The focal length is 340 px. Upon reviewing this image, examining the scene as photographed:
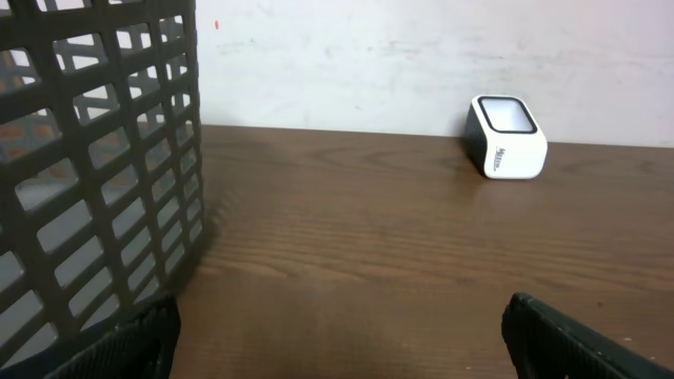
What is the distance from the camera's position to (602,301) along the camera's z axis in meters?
0.312

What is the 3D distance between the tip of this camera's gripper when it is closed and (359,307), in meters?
0.214

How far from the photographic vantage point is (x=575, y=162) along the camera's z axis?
0.548m

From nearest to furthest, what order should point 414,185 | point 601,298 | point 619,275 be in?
point 601,298
point 619,275
point 414,185

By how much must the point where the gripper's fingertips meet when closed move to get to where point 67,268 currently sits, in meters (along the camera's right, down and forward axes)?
(-0.131, 0.005, 0.069)

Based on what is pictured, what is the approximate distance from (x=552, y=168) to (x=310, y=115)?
40.3 centimetres

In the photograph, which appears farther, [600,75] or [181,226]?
[600,75]

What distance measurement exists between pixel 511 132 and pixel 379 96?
0.718 feet

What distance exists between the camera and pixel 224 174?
47.8 centimetres

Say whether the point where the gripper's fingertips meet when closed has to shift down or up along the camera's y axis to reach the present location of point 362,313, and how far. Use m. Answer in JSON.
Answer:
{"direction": "down", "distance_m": 0.072}

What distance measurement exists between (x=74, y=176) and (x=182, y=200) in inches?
4.07

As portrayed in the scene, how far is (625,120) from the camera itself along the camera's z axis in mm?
592

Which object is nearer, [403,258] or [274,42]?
[403,258]

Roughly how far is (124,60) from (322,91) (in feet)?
1.406

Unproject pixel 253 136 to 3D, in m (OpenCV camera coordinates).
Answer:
(-0.148, -0.092, 0.587)

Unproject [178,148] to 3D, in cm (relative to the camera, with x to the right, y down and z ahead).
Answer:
(-11.4, -2.9, 24.2)

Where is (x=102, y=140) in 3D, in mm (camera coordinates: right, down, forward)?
(-122, -26, 174)

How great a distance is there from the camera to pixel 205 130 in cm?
60.2

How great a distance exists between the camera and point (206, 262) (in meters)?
0.334

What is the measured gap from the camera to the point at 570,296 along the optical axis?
316 mm

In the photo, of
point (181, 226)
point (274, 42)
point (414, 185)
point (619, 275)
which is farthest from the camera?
point (274, 42)

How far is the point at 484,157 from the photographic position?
47.6 centimetres

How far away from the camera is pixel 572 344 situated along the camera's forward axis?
69mm

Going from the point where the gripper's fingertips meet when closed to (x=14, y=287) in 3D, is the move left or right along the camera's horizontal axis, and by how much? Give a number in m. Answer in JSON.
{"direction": "left", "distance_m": 0.130}

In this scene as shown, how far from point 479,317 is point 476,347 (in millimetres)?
32

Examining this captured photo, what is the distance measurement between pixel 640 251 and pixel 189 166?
470mm

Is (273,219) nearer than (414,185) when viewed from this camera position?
Yes
